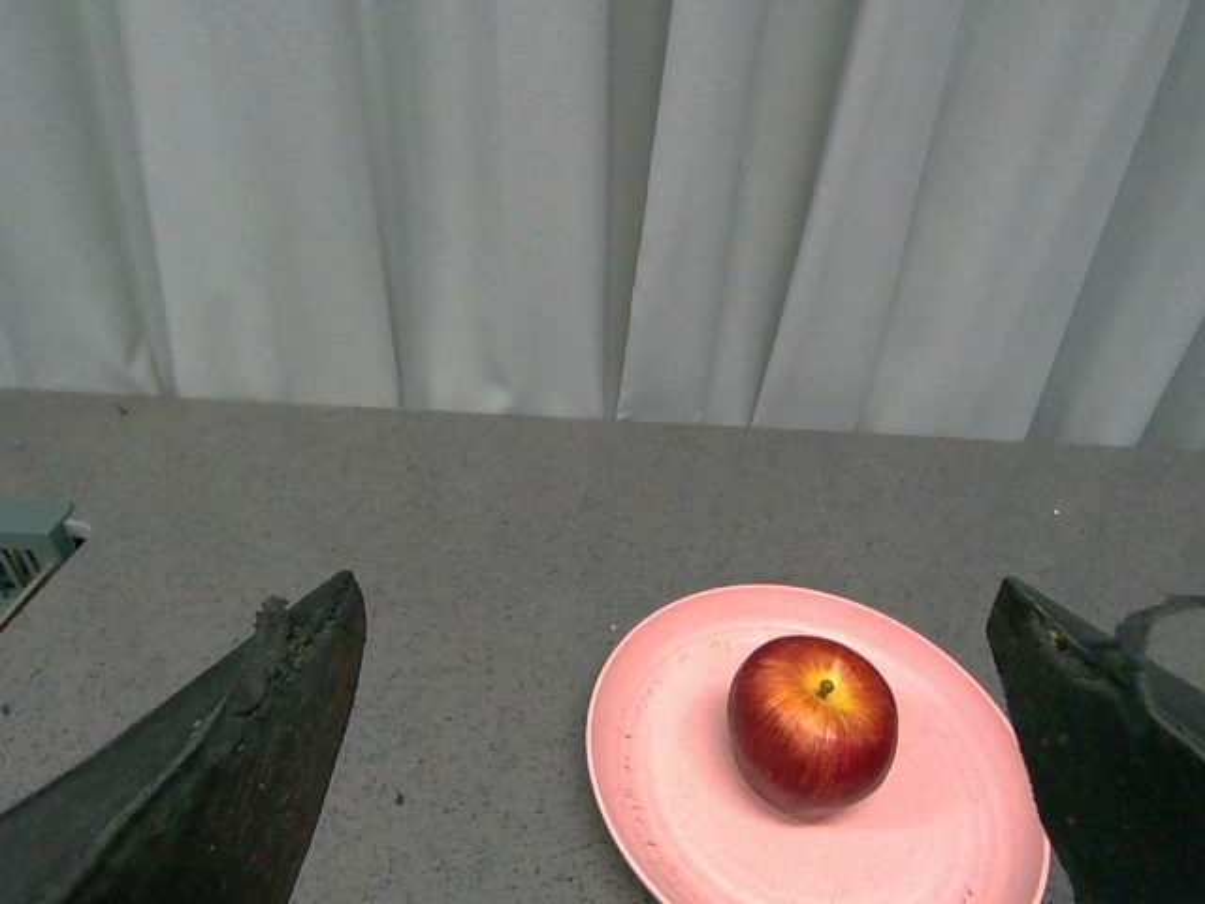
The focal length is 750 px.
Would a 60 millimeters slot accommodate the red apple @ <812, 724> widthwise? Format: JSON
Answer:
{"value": false}
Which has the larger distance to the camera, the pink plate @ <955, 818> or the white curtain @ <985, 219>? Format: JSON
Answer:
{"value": "white curtain"}
